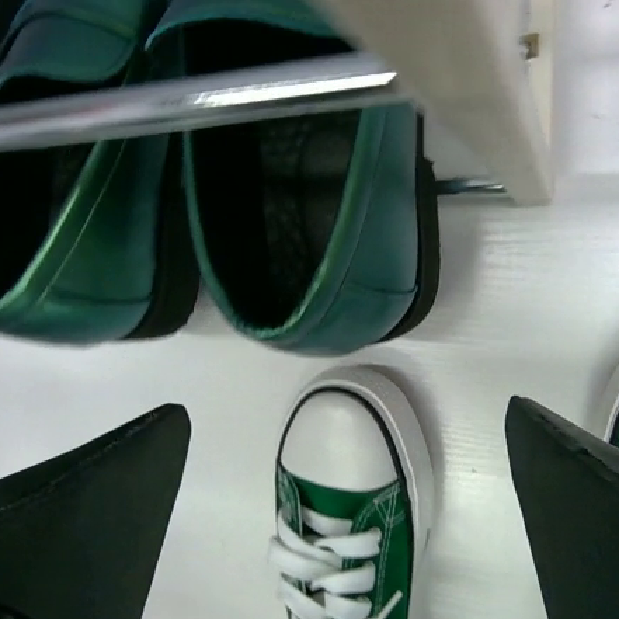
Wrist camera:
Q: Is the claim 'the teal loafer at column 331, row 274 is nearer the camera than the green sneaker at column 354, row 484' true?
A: yes
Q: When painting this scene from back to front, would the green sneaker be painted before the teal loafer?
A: yes
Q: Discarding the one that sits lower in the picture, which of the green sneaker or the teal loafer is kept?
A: the teal loafer
